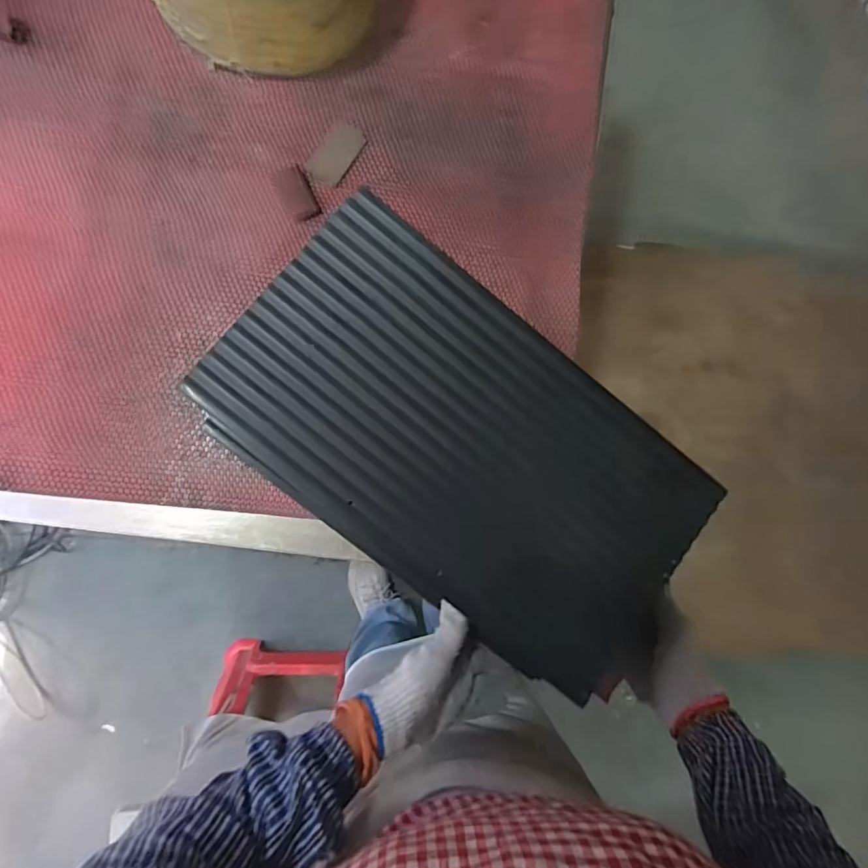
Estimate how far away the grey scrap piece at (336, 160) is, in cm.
56.2
